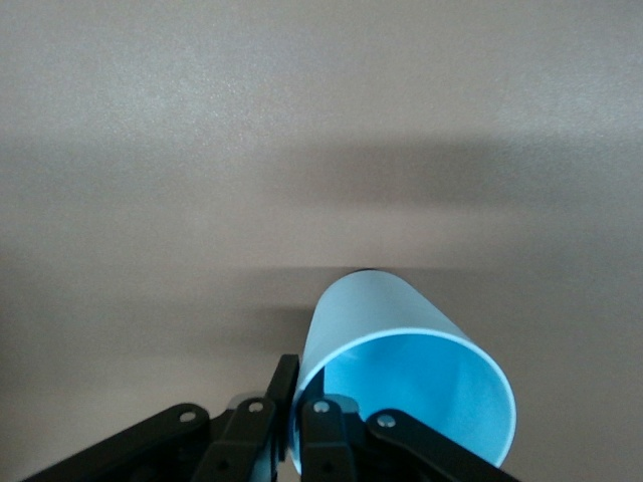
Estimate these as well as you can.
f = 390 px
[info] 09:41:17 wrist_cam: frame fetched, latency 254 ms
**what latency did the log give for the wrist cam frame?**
the log gave a latency of 254 ms.

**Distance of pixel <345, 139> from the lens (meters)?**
0.183

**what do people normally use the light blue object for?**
it's a cup, so it's normally used for drinking.

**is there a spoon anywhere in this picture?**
no, there's no spoon in view.

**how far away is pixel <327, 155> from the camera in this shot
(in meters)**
0.186

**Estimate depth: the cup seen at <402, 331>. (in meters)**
0.118

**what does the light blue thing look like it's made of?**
probably plastic

